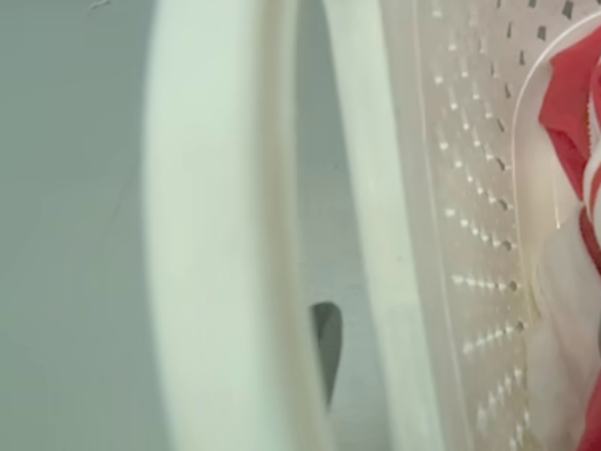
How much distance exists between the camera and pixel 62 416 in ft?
0.813

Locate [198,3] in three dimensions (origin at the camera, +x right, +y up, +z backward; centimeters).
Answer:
(-0.8, 1.7, -5.7)

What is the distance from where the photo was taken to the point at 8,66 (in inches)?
10.73

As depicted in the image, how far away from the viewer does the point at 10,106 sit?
0.887 ft

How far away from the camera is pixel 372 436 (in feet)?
0.707

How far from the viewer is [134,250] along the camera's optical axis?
0.252 meters

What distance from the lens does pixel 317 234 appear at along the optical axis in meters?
0.228

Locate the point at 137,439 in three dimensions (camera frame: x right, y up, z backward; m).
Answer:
(-0.056, -0.075, -0.240)

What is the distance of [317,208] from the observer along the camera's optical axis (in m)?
0.229

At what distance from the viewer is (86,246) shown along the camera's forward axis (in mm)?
256

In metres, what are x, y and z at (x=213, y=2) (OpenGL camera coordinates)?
(-0.006, 0.017, -0.057)

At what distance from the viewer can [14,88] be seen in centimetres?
27.1
